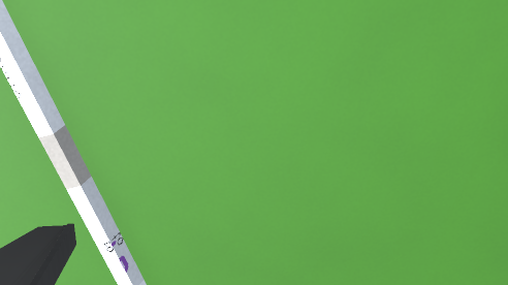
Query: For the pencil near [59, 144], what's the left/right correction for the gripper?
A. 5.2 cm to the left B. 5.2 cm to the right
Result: A.
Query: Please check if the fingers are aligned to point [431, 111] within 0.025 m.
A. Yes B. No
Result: B.
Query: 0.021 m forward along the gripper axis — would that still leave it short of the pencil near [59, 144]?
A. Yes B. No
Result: B.
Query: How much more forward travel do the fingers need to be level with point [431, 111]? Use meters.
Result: 0.014 m
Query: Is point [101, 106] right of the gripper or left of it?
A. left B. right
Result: A.
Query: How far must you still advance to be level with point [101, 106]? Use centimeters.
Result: 1.5 cm
